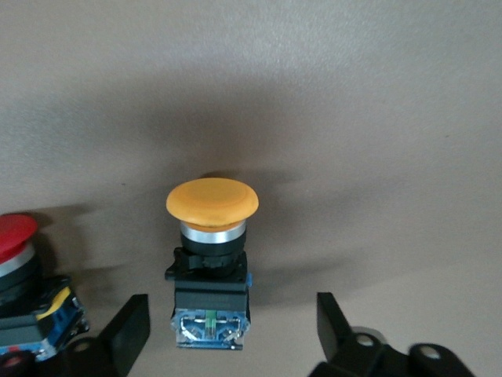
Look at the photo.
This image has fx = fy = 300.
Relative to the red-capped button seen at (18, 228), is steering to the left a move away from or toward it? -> toward
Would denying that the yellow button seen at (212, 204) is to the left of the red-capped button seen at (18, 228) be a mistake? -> no
